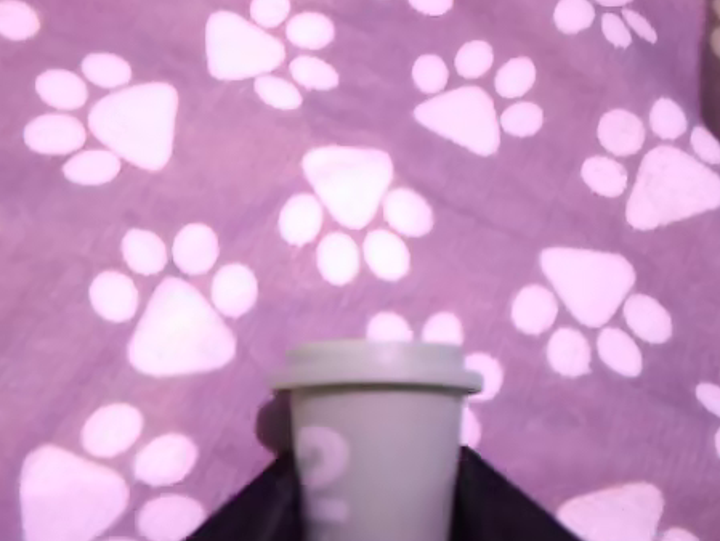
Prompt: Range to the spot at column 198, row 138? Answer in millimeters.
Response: Estimated at 157 mm.

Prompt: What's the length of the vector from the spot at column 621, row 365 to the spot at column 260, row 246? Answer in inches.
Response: Estimated: 3.1 in.

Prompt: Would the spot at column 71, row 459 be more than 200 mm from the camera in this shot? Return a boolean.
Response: false

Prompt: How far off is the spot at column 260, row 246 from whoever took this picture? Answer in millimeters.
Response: Looks like 149 mm.

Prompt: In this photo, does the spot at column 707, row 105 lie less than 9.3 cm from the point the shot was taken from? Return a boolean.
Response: false

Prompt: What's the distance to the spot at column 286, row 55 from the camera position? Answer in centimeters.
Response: 16.9 cm, roughly.

